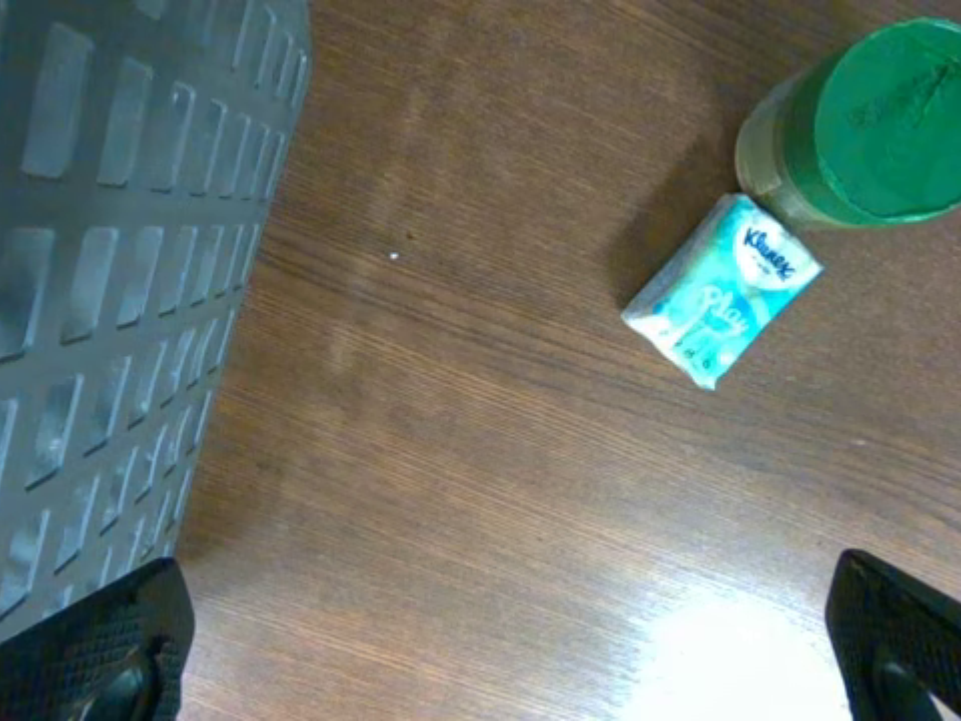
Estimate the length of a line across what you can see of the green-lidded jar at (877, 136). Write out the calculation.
Physical size ≈ 6.2 cm
Edges: (833, 57), (922, 218)
Size in pixels = √((922 - 833)² + (218 - 57)²) = 184 px
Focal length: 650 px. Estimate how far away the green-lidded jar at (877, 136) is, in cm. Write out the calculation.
Depth = focal length · physical size / size in pixels = 650 · 6.2 / 184 = 21.9 cm
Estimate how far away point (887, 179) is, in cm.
21.8
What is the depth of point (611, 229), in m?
0.307
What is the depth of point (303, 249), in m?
0.309
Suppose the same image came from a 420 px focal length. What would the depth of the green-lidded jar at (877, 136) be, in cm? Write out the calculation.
Depth = focal length · physical size / size in pixels = 420 · 6.2 / 184 = 14.2 cm
